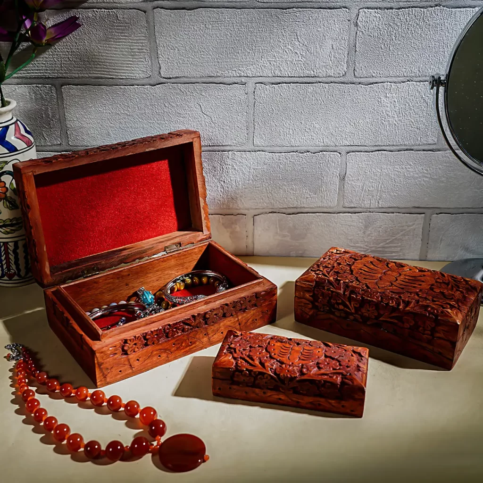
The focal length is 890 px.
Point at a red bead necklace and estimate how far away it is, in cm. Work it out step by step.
Position in the image: (114, 450)
Edge pixels: (14, 375), (200, 463)
Span in pixels = √((200 - 14)² + (463 - 375)²) = 206 px
True span ≈ 17.4 cm
Distance = focal length · true span / span in pixels = 890 · 17.4 / 206 = 75.2 cm
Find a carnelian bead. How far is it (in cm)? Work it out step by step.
Position in the image: (182, 453)
Edge pixels: (159, 456), (205, 448)
Span in pixels = √((205 - 159)² + (456 - 448)²) = 47 px
True span ≈ 3.9 cm
Distance = focal length · true span / span in pixels = 890 · 3.9 / 47 = 73.9 cm
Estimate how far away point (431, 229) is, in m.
1.012
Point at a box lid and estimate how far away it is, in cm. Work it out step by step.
Position in the image: (112, 204)
Edge pixels: (26, 230), (203, 177)
Span in pixels = √((203 - 26)² + (230 - 177)²) = 185 px
True span ≈ 19.0 cm
Distance = focal length · true span / span in pixels = 890 · 19.0 / 185 = 91.4 cm
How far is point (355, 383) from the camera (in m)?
0.765
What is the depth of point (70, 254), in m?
0.910
